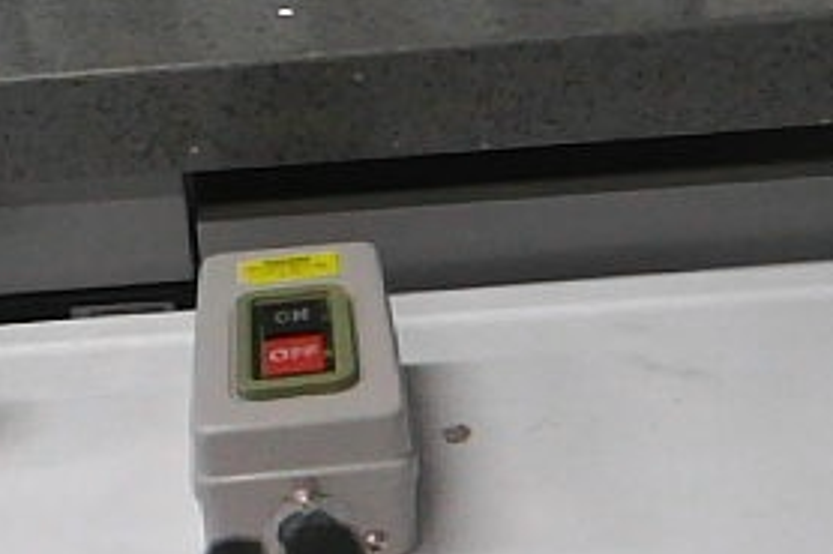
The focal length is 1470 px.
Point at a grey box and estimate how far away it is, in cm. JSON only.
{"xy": [301, 402], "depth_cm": 38.6}
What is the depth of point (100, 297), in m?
0.549
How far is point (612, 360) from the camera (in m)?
0.483
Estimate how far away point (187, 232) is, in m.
0.538
